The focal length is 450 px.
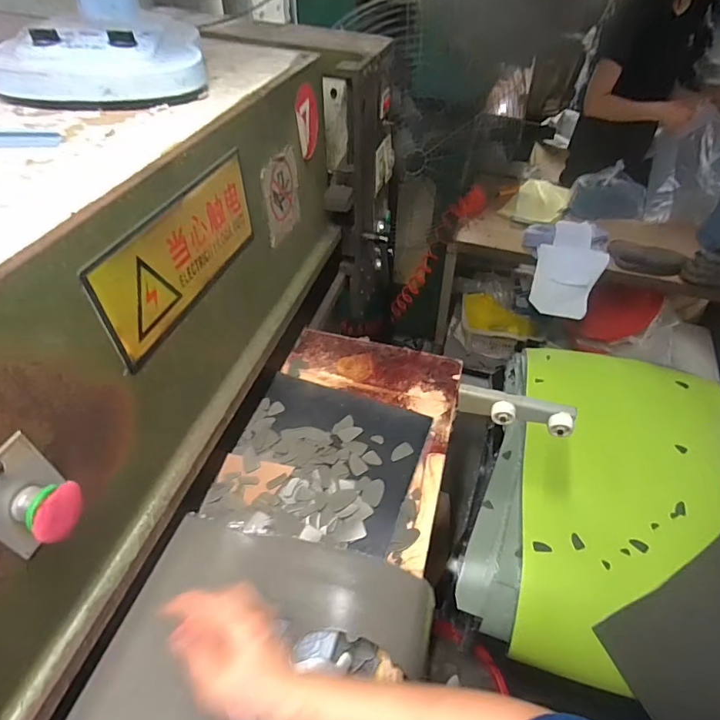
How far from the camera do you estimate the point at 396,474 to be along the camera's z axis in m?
0.630

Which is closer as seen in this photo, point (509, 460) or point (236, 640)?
point (236, 640)

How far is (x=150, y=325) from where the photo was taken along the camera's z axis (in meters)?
0.465

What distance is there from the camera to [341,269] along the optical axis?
1.018m

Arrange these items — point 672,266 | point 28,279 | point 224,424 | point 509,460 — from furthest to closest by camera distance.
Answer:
point 672,266, point 509,460, point 224,424, point 28,279

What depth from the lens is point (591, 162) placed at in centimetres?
160.6

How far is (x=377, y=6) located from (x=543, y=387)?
0.914 metres

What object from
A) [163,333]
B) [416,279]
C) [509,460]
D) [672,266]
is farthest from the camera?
[416,279]

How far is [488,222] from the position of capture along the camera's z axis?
1534 millimetres

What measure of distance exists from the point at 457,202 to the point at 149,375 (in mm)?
1303

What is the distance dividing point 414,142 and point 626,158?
82.0 centimetres

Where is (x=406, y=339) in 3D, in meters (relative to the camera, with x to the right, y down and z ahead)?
(0.227, -0.087, 2.137)

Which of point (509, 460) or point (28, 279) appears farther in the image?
point (509, 460)

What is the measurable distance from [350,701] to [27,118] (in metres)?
0.642

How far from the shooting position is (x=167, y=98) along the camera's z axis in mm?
554

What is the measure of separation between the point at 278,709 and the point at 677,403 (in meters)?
1.189

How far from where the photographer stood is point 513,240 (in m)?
1.492

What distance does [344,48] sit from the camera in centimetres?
85.6

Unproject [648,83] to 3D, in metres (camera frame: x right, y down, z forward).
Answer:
(0.918, -0.865, 1.460)

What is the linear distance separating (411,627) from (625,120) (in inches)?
66.10

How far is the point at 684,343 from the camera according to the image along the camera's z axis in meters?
1.650

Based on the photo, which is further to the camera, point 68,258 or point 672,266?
point 672,266

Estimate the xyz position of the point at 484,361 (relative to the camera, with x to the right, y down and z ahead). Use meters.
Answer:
(0.523, 0.014, 1.841)
